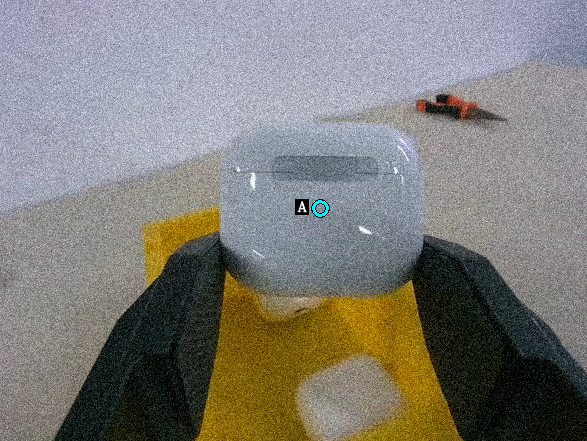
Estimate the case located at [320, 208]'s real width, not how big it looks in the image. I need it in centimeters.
5.1 centimetres
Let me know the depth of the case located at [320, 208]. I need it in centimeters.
8.8 centimetres
